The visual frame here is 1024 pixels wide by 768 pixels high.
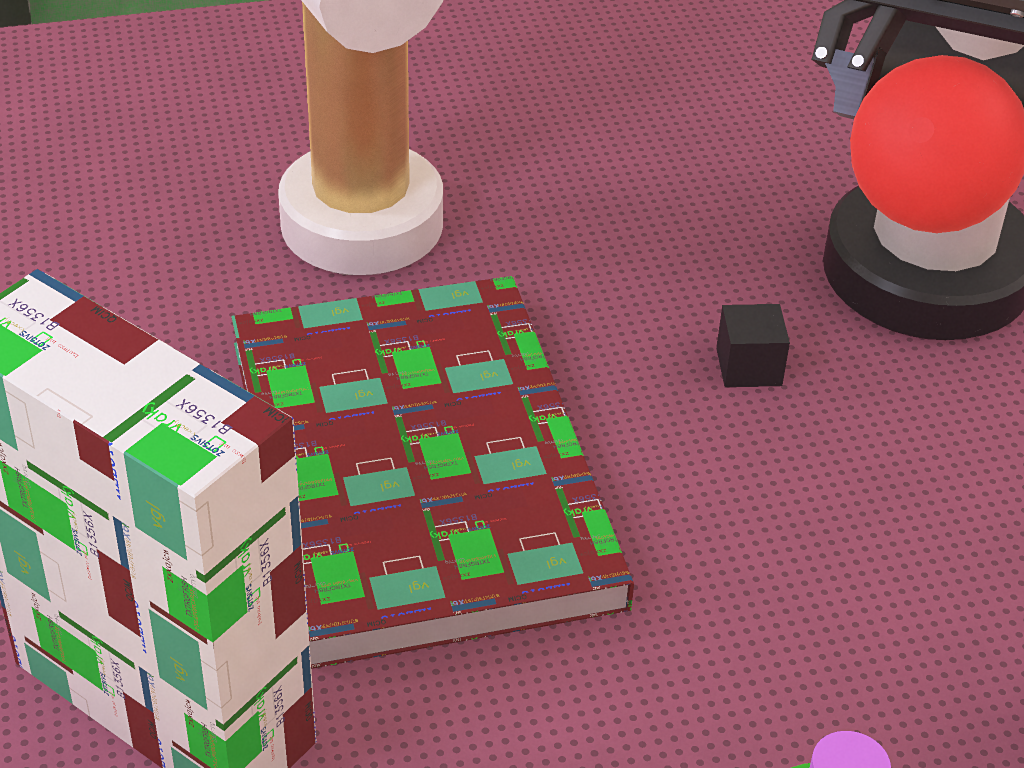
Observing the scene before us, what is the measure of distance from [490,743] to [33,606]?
0.744 ft

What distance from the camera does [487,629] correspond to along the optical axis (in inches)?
37.56

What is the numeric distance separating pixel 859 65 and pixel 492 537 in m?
0.358

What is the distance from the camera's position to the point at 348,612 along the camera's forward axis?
3.069ft

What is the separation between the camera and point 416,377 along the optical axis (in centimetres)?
106.2

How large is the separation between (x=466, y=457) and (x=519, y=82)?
39.4 cm

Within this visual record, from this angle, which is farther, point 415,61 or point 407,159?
point 415,61

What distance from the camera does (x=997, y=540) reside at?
101.3 centimetres

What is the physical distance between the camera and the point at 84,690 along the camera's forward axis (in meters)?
0.897

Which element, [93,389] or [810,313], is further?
[810,313]

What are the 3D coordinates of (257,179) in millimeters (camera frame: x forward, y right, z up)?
(1228, -167, 134)

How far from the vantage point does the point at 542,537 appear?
3.201ft

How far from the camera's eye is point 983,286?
1.115 meters

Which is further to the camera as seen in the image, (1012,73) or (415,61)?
(415,61)

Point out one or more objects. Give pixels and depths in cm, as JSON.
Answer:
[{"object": "block", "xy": [752, 345], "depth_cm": 107.4}]

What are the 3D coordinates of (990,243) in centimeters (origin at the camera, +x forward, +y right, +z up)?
(112.4, 28.7, 8.4)

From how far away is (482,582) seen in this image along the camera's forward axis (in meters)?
0.952

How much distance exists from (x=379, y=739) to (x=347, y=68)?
0.393 meters
